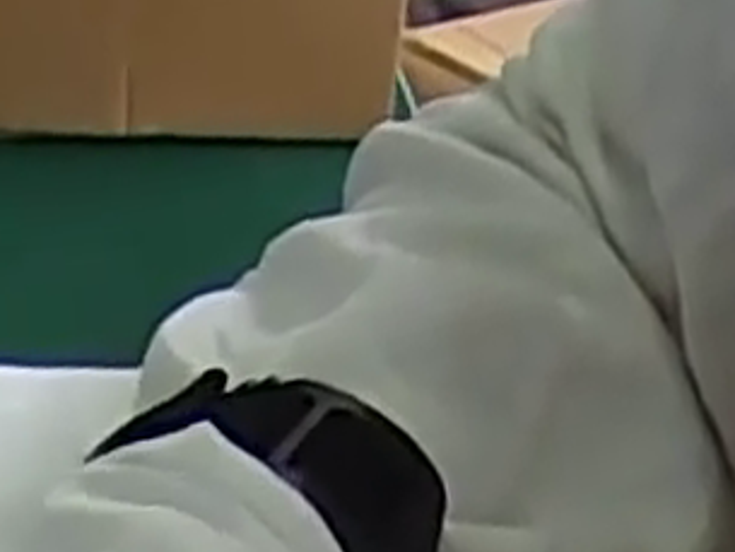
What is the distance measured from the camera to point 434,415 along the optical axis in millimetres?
316

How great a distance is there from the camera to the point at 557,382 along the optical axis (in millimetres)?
334

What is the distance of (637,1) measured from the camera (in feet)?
1.13

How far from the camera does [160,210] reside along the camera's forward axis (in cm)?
54.8

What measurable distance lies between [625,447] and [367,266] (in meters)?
0.06

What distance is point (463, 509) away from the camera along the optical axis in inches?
12.33

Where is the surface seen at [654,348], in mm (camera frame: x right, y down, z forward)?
(51, 13, 344)

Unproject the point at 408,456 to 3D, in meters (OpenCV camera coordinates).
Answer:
(0.006, 0.029, 0.302)

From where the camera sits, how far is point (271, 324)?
1.112ft

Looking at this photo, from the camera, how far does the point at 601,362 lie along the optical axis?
339 millimetres

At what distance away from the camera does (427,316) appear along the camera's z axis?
12.90 inches

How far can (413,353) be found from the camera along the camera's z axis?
321mm

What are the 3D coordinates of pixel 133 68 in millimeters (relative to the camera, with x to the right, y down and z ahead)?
(-72, -65, 564)
